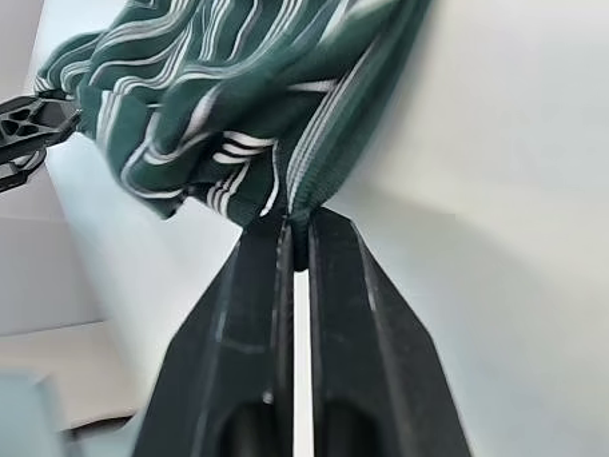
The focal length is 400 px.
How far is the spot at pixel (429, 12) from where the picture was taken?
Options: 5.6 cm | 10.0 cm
10.0 cm
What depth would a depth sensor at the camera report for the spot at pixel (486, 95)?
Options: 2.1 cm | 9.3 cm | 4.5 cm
9.3 cm
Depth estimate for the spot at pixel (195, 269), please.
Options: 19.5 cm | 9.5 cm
19.5 cm
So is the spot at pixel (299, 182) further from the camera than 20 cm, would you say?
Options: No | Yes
No
